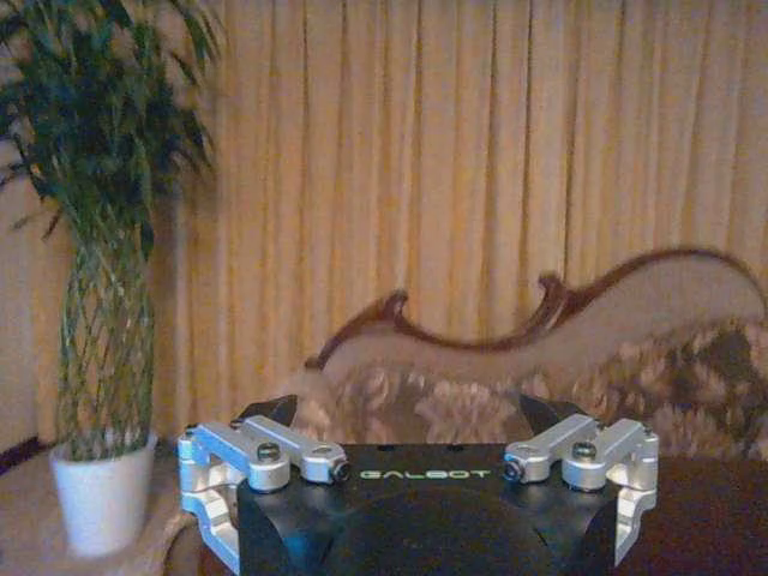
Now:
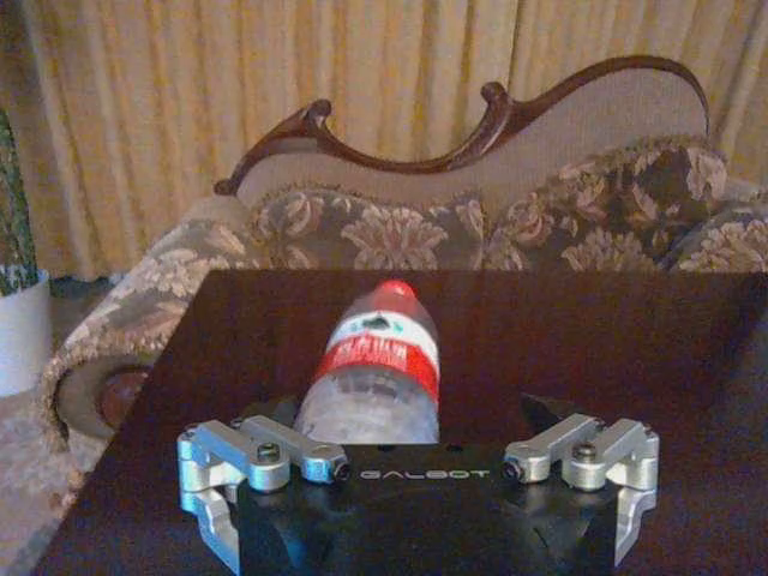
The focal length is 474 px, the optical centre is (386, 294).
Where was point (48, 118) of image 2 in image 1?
[177, 305]
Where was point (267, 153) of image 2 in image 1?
[350, 333]
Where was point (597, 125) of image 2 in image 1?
[650, 307]
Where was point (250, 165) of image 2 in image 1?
[336, 344]
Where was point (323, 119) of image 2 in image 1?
[400, 305]
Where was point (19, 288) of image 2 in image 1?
[131, 449]
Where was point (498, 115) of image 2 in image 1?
[556, 300]
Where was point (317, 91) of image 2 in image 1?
[394, 282]
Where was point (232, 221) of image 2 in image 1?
[319, 394]
